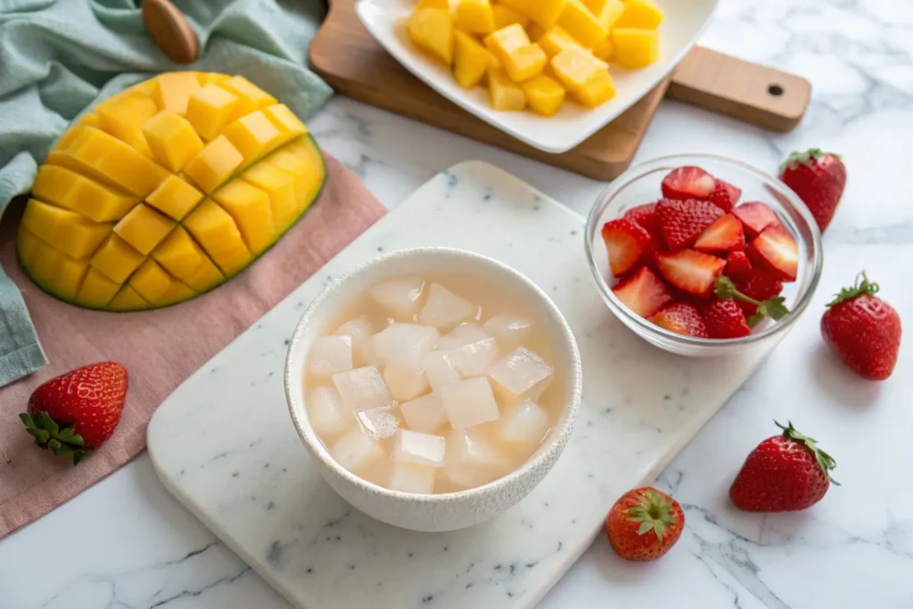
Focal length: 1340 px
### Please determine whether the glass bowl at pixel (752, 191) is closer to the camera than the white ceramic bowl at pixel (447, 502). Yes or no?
No

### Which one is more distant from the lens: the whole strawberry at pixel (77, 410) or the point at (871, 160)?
The point at (871, 160)

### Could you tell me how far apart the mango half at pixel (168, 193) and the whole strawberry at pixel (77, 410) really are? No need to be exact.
Approximately 10 centimetres

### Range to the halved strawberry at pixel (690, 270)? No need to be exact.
Approximately 52 centimetres

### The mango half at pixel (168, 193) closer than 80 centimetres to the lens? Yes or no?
Yes

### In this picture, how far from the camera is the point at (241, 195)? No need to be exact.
Approximately 55 centimetres

